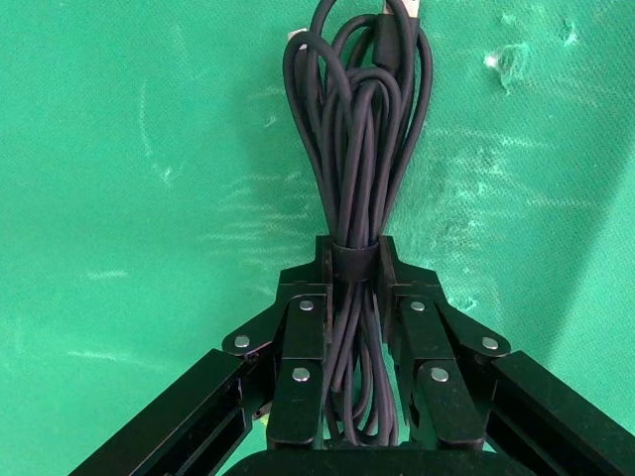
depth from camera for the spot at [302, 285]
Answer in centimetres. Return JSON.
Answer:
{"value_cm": 13.5}
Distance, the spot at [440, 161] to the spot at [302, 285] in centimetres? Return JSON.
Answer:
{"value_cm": 7.4}
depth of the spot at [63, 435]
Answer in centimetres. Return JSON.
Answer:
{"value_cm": 22.2}
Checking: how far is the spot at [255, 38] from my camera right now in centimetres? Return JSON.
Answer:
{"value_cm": 16.1}
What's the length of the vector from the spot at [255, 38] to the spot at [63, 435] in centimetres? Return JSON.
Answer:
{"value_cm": 21.4}
